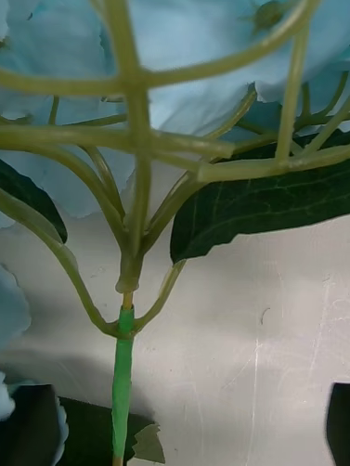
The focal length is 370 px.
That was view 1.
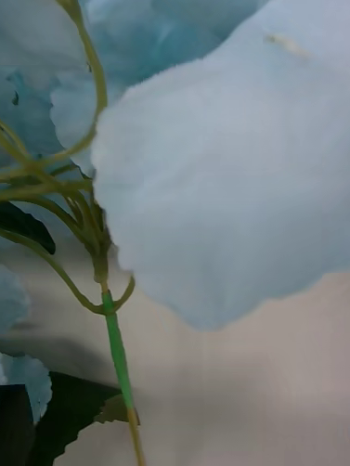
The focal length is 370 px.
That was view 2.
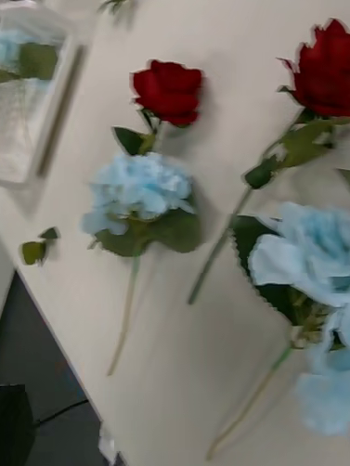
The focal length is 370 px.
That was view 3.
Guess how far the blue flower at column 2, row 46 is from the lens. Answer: 75.6 cm
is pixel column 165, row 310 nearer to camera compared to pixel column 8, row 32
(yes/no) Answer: yes
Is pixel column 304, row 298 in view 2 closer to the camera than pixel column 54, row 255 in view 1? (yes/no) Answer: no
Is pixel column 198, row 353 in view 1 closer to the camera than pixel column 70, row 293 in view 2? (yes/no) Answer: yes
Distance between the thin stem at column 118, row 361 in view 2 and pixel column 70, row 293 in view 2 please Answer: 3.8 cm
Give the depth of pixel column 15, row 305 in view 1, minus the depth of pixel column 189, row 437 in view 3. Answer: -27.7 cm
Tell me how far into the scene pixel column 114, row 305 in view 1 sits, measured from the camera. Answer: 12.8 cm
